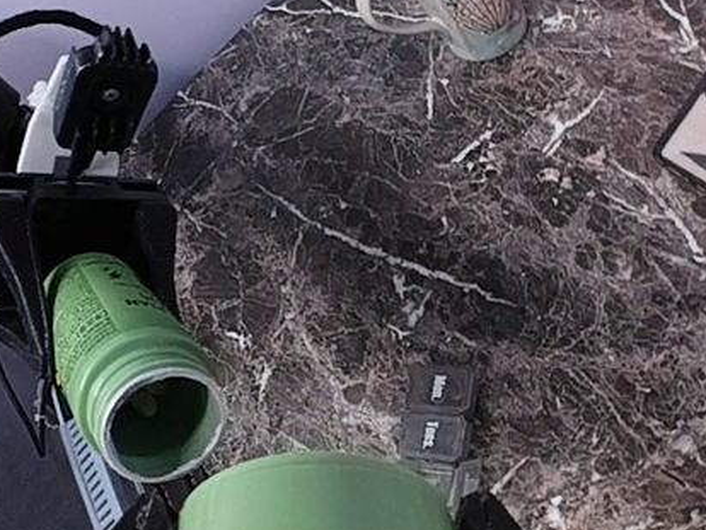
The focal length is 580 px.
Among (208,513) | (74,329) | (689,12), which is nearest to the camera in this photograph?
(208,513)

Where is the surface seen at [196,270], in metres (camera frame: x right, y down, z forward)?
(-0.144, 0.005, 0.526)

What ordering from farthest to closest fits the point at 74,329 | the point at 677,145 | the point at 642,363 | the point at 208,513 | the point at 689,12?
the point at 689,12
the point at 677,145
the point at 642,363
the point at 74,329
the point at 208,513

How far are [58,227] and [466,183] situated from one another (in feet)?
0.937

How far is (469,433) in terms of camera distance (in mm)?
325

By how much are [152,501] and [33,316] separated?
0.142 meters

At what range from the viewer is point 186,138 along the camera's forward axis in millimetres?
642

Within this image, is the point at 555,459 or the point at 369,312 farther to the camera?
the point at 369,312

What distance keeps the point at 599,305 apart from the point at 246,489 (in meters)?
0.303

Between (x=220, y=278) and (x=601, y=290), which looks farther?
(x=220, y=278)

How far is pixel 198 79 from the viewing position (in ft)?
2.292

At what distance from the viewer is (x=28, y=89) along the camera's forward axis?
2.065ft

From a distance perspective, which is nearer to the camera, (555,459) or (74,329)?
(74,329)

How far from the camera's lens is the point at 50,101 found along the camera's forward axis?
0.750 ft

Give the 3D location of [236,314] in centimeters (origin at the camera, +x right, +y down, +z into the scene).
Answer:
(-9.6, 4.1, 47.5)

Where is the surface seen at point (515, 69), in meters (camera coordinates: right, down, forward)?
(0.135, -0.159, 0.449)

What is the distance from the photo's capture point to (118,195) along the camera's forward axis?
25.9cm

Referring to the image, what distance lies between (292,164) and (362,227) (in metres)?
0.116

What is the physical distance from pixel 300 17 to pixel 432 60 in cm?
22.5

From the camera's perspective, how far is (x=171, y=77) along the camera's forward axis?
28.73 inches

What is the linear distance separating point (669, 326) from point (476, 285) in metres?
0.129

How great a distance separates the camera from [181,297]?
1.700 ft

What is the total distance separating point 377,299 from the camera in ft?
1.361
